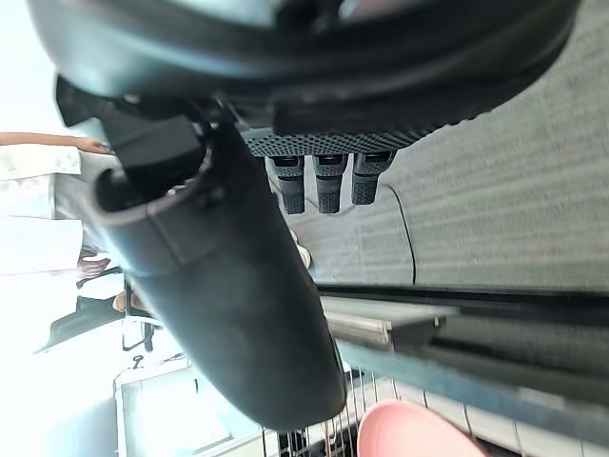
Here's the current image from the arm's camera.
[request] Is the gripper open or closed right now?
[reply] It looks open.
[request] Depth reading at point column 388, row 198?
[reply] 889 mm.
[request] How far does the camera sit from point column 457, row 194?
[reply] Around 728 mm.
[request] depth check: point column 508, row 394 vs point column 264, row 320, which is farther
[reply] That's point column 508, row 394.
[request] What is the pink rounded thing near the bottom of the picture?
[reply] It is a smooth pink item with a rounded edge, perhaps a dish or bowl, sitting by a wire rack.
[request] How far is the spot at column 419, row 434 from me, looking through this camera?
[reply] I'd say 299 mm.
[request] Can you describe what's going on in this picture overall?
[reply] A dark gripper fills much of the close-up view, with a grey, finely streaked surface behind it. Along the bottom there are wire rack bars and a pink rounded item, while the left side is very bright and seems to show people in the background. The whole view looks tilted on its side.
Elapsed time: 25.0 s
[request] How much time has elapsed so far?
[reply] The elapsed time is 25.0 s.
